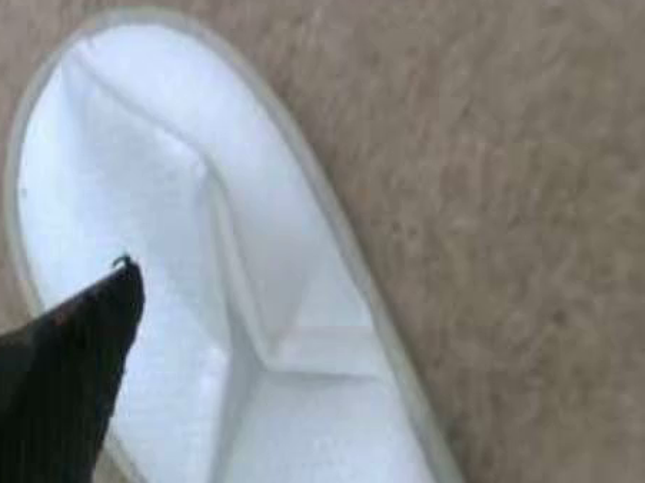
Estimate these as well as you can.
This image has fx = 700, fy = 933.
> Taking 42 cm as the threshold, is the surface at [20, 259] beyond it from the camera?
No.
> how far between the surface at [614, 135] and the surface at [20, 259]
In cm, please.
21.7 cm.
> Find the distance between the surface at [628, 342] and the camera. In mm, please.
195 mm.
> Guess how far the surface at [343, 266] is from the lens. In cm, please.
21.8 cm.
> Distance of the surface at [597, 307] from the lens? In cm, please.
20.0 cm.
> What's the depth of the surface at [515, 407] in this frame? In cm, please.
19.9 cm.
